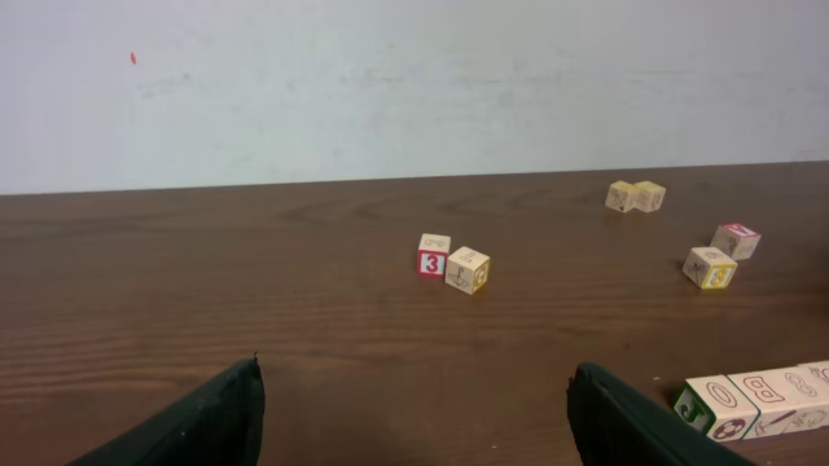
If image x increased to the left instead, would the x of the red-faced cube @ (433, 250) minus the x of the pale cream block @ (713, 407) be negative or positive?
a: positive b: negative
a
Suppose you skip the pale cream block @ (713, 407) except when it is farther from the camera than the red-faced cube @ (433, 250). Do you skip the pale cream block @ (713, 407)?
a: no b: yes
b
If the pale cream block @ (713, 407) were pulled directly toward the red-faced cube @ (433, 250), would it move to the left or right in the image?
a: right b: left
b
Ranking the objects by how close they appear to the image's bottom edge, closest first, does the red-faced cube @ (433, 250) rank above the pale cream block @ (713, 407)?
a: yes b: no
b
